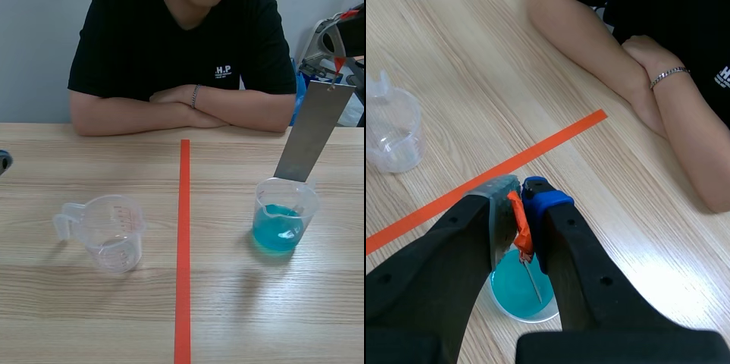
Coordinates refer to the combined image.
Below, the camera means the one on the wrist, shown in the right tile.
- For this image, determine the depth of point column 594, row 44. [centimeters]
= 49.2
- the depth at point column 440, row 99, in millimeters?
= 476
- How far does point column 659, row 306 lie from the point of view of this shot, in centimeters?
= 40.8
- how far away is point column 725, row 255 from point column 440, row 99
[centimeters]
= 51.0
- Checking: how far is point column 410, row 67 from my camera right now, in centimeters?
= 49.0
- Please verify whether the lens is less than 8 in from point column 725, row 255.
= No.
